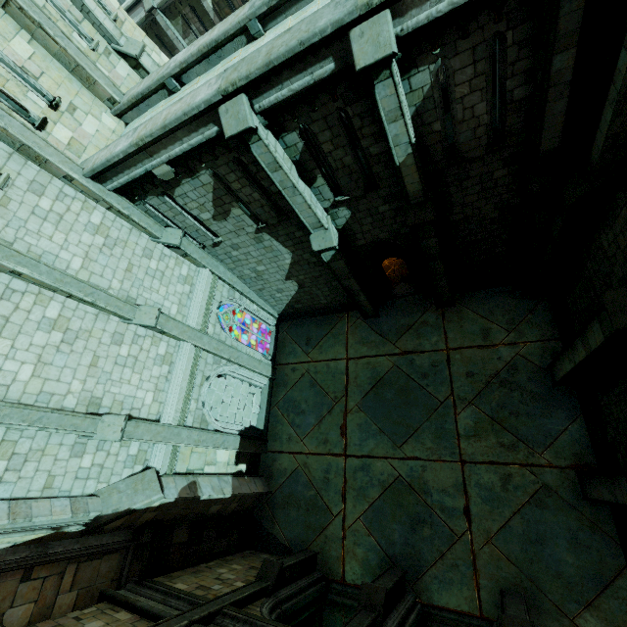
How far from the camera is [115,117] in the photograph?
35.7 ft

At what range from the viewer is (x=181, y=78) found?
9.74m

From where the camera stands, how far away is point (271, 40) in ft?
21.4

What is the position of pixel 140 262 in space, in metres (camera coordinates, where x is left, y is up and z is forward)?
(5.90, 1.76, 10.70)

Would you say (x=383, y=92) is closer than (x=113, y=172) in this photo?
Yes

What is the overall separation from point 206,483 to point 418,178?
11.8 meters

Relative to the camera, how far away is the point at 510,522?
31.2ft

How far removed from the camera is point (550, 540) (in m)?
8.97

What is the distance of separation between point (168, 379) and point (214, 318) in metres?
3.10

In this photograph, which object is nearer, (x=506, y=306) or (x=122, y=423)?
(x=122, y=423)

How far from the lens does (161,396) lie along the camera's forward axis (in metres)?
10.5

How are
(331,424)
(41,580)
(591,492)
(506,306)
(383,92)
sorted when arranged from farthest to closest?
(331,424), (506,306), (591,492), (41,580), (383,92)

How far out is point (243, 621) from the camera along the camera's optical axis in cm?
711

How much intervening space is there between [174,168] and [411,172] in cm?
661

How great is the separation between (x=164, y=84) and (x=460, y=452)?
15536 millimetres

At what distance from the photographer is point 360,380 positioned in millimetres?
13586

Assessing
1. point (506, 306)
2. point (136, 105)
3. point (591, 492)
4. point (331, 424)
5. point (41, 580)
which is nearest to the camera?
point (41, 580)

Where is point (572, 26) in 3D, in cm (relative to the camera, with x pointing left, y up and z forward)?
(-446, 493, 539)

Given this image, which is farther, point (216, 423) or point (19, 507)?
point (216, 423)

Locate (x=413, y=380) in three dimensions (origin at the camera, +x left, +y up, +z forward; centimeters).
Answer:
(-402, -268, 1254)

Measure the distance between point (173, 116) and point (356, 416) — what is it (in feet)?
38.5

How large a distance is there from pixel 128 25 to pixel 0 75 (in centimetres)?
625

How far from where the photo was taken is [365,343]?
14.2m
